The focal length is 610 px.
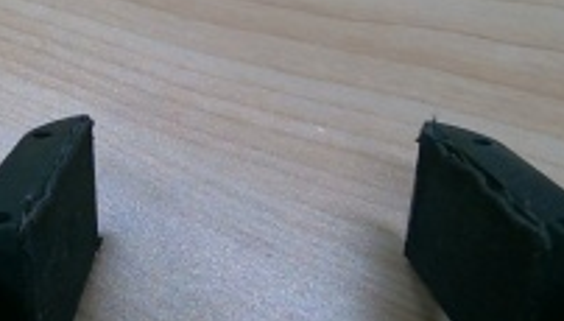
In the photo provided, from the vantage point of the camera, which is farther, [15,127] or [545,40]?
[545,40]

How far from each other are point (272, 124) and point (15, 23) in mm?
64

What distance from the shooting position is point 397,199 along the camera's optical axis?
0.119 metres

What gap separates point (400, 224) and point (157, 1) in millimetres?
77

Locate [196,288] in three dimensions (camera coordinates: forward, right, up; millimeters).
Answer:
(103, -15, -22)

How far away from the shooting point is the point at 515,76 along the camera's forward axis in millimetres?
142

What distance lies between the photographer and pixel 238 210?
0.112 m

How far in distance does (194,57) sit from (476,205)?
7.5 cm

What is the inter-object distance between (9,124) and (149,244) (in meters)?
0.040

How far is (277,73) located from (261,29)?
0.014 m

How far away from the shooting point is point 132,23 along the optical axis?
137 millimetres

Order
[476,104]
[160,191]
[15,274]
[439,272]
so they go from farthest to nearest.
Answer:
[476,104]
[160,191]
[439,272]
[15,274]

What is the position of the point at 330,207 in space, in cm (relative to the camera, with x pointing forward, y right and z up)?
(11.6, 0.9, -0.9)

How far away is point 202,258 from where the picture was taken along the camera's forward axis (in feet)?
0.348

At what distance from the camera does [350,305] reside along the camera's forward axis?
10.5 cm

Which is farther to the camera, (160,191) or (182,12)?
(182,12)

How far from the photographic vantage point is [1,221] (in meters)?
0.063

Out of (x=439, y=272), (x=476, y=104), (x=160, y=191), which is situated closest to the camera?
(x=439, y=272)

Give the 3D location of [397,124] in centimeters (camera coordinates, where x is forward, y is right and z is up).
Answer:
(13.0, 2.3, 0.8)

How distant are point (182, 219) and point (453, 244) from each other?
4.7 centimetres

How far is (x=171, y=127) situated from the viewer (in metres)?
0.122

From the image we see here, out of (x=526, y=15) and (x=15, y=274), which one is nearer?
(x=15, y=274)

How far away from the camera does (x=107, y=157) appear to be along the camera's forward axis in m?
0.115
